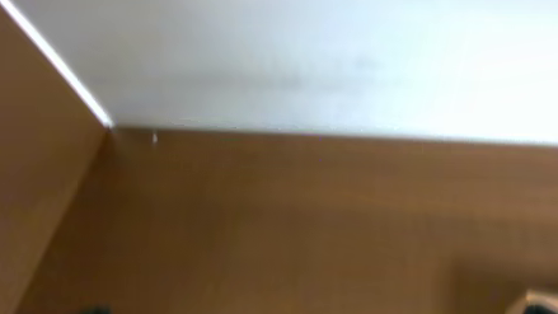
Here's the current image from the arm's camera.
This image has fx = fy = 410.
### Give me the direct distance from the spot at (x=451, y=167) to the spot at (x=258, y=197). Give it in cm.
33.3 cm

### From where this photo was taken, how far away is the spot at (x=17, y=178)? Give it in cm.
69.4 cm

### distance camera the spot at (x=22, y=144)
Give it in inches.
27.7 in

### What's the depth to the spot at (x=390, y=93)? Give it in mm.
653 mm

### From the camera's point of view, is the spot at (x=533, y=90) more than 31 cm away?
yep

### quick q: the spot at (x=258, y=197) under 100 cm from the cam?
yep

